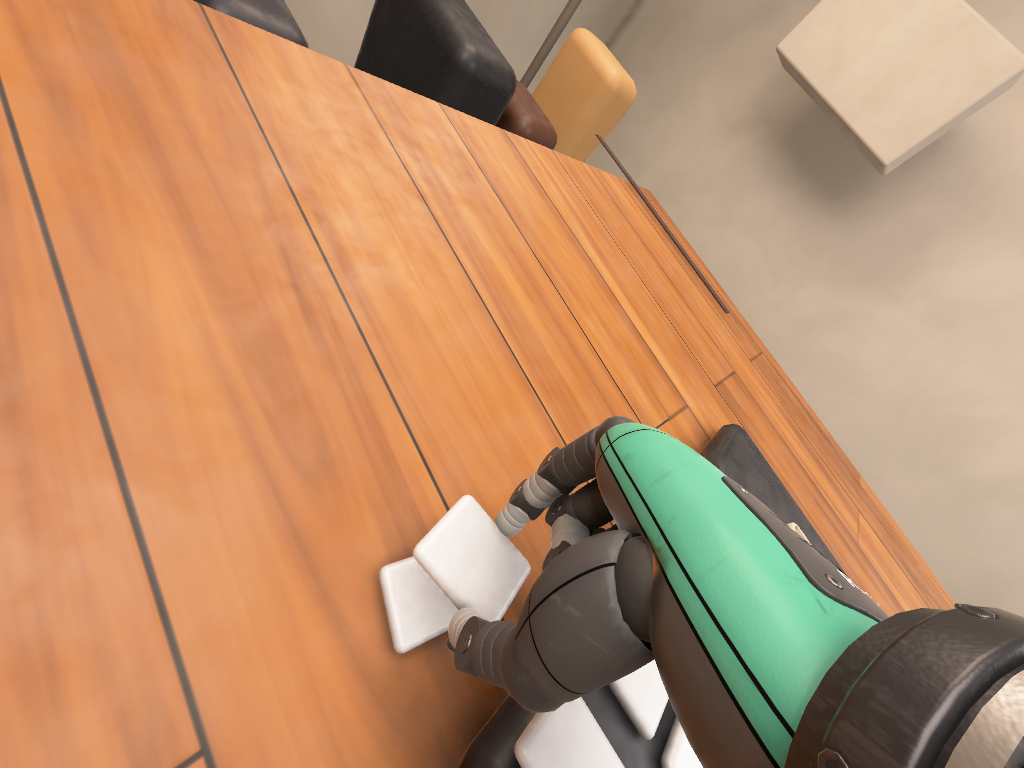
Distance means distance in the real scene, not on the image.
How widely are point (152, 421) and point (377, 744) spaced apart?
0.564ft

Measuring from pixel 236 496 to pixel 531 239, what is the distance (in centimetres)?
41.5

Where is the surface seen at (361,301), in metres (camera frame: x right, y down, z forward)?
(-0.108, -0.059, 0.282)

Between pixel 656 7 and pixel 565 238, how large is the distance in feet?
7.88

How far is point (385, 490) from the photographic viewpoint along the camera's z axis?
0.22 meters

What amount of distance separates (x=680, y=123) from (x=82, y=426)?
260.0cm

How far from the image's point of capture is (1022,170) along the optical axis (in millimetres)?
1409

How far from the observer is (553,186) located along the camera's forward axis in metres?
0.63

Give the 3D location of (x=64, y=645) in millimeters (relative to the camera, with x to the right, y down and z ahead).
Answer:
(-151, 88, 133)

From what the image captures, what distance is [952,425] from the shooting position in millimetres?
1646

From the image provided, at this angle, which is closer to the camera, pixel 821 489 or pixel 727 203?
pixel 821 489

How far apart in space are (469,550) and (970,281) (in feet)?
7.58

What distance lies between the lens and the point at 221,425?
192 millimetres

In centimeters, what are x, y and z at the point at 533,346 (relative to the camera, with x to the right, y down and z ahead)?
(2.1, -3.6, 38.0)

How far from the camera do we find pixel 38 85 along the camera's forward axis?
22.2 cm

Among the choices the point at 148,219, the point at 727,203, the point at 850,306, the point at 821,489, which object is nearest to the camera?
the point at 148,219

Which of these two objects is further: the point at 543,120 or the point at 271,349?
the point at 543,120

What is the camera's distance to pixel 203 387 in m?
0.20

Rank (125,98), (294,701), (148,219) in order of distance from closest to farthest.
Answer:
(294,701) < (148,219) < (125,98)

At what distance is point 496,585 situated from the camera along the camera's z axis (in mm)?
178

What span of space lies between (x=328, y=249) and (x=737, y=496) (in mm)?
297

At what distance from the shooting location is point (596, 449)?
135mm

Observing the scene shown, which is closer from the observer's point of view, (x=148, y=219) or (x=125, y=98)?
(x=148, y=219)
